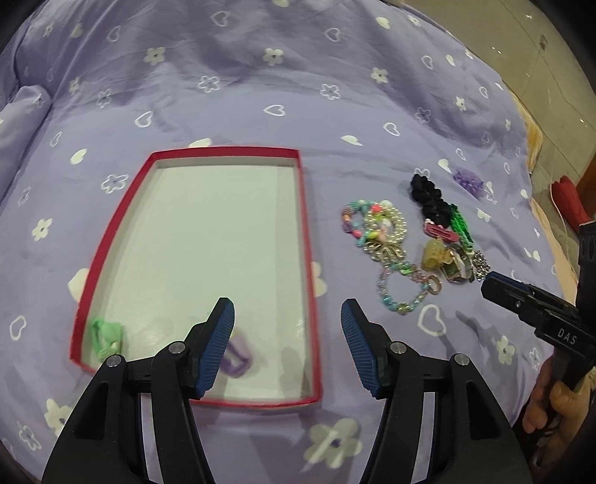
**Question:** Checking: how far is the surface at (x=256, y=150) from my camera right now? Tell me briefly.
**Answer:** 288 millimetres from the camera.

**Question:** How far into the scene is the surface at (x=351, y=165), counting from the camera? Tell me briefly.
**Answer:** The surface at (x=351, y=165) sits about 317 millimetres away.

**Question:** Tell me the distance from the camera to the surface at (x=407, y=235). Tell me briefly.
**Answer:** It's 262 millimetres away.

